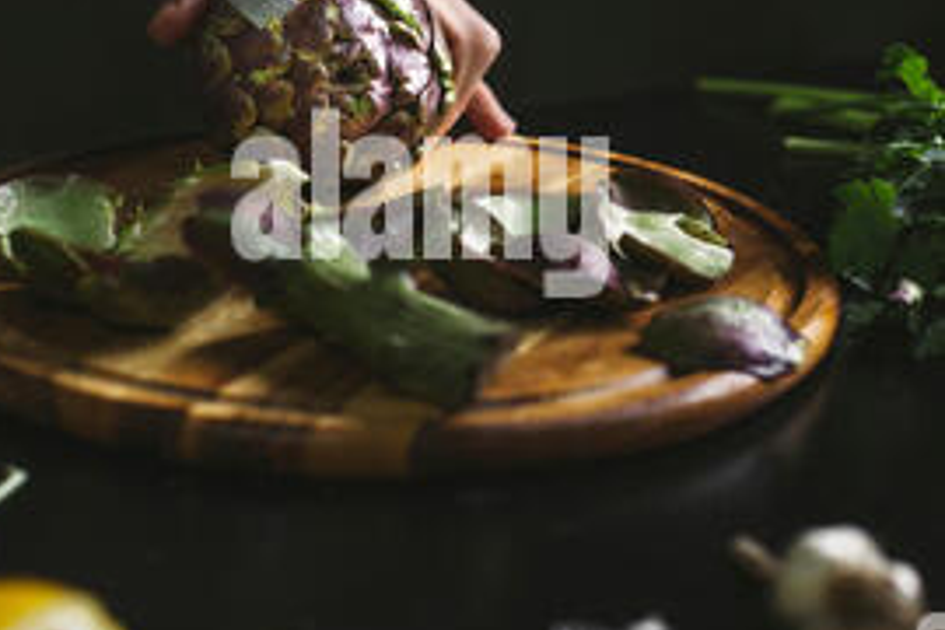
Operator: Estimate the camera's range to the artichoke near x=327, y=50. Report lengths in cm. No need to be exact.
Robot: 91 cm
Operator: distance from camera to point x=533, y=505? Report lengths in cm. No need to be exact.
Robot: 72 cm
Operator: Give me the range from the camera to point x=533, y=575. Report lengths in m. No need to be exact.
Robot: 0.68 m
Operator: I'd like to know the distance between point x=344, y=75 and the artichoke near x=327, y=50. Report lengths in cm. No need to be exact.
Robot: 1 cm
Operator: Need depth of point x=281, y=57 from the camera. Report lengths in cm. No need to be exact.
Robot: 92 cm
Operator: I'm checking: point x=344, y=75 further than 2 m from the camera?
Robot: No
